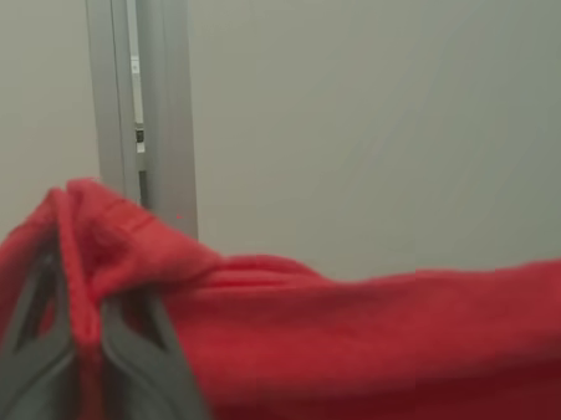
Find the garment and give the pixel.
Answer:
[421, 363]

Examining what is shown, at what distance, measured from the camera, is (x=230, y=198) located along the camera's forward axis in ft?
1.660

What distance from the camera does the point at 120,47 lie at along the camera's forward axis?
44.0 cm

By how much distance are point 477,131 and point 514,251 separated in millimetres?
126

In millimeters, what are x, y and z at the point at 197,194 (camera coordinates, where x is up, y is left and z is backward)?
(13, 65, -492)

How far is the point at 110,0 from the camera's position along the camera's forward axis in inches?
16.88

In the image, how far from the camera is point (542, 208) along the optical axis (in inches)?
26.23

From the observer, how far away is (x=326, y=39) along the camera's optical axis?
52.6 cm

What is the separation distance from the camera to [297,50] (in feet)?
1.690

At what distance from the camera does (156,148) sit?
470 mm

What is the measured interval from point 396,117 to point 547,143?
173mm

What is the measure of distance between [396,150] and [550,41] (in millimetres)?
188

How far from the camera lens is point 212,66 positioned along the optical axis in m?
0.481

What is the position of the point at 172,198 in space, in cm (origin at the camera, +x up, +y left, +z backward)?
(1.0, 8.4, -48.3)
